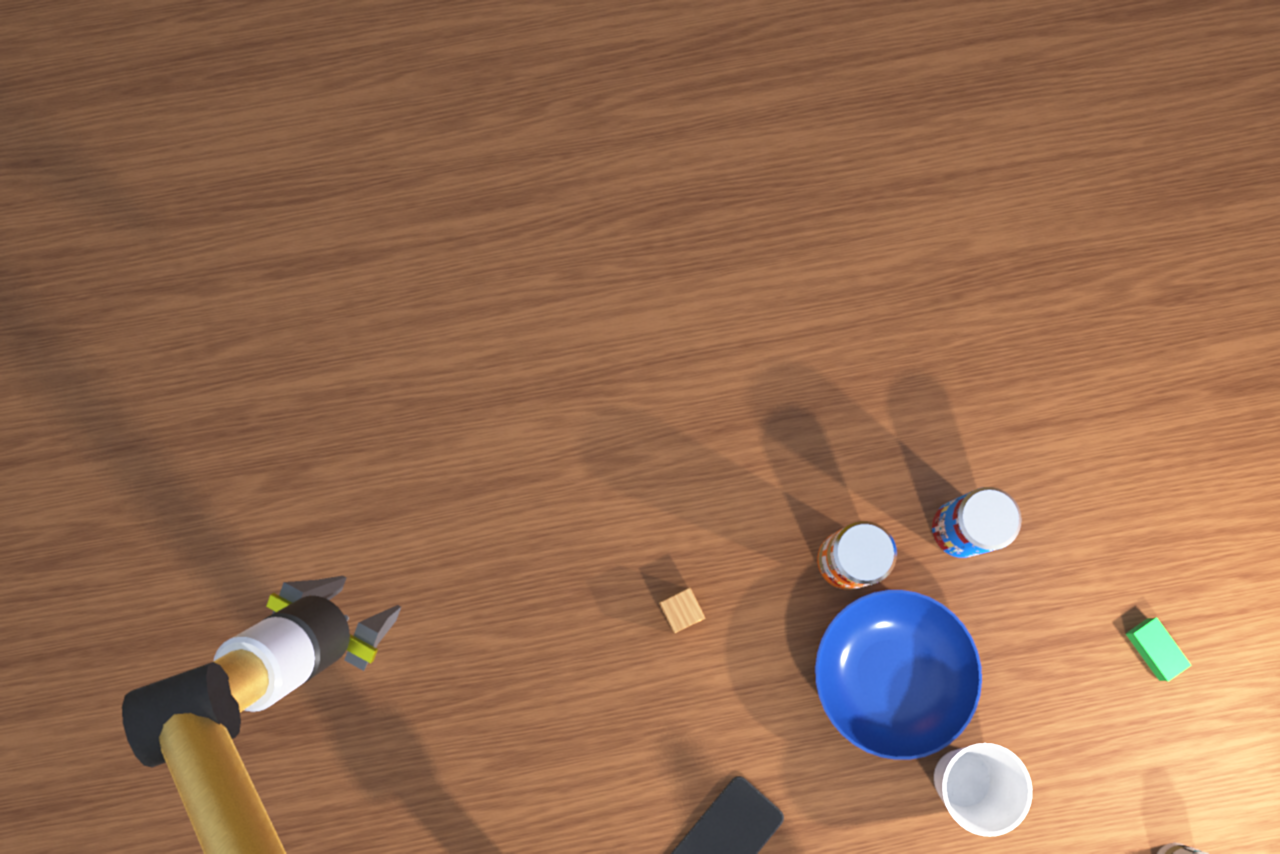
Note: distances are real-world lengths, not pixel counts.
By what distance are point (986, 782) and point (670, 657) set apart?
0.371 m

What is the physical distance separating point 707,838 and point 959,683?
32.3cm

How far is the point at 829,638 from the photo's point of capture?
1.303 metres

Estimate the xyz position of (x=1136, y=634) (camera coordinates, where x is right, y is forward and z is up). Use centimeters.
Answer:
(54.8, 131.1, -22.9)

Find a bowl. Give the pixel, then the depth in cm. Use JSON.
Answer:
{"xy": [898, 674], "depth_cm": 132.3}

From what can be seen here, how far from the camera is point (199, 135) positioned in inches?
56.82

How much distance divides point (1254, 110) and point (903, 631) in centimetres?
77.4

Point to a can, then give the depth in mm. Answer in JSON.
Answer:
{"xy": [857, 555], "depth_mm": 1229}

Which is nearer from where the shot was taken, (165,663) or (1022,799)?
(1022,799)

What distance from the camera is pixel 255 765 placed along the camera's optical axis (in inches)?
51.56

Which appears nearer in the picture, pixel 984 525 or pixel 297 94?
pixel 984 525

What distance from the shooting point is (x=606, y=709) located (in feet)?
4.331

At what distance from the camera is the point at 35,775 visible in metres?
1.308

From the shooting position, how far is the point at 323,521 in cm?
135.8

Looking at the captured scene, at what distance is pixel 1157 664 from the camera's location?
1305mm

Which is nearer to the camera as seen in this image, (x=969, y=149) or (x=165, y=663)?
(x=165, y=663)

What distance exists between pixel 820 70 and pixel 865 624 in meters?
0.672

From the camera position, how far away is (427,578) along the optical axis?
134.6 centimetres

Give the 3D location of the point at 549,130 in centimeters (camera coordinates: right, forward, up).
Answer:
(-11.0, 144.4, 36.1)
